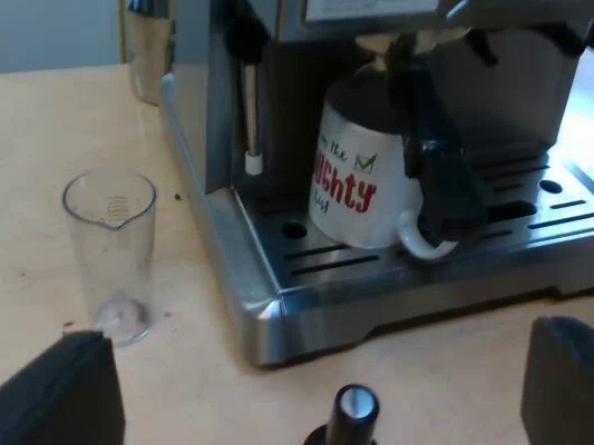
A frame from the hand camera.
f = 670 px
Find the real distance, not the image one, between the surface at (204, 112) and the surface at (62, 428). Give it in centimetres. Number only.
39.6
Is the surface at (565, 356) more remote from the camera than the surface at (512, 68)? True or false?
False
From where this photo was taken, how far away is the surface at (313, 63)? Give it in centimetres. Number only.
45.6
